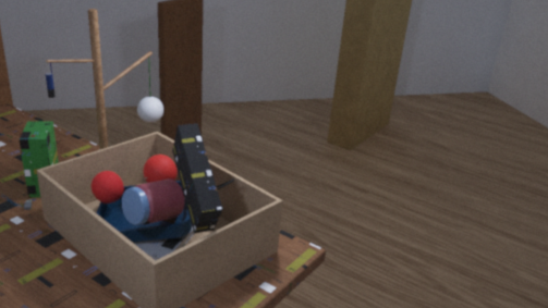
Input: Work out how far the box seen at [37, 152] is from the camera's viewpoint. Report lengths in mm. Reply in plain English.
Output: Looks like 1161 mm.
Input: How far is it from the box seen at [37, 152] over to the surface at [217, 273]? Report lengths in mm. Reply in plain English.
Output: 498 mm
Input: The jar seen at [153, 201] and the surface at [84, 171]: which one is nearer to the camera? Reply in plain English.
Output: The closer one is the jar seen at [153, 201].
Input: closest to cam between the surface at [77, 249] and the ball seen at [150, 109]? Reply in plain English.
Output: The surface at [77, 249] is nearer.
